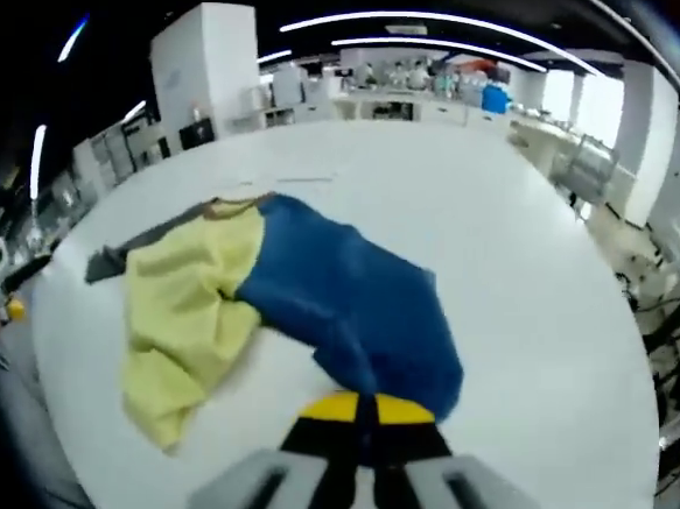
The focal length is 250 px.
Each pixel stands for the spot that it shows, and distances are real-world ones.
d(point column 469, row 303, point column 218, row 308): 21.7 centimeters
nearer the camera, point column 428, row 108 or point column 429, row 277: Point column 429, row 277
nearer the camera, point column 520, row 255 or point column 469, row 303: Point column 469, row 303
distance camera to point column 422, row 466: 4.8 centimeters
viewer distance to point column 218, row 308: 19.1 centimeters
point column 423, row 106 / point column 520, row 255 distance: 213.1 centimeters
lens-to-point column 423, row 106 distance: 180.5 centimeters
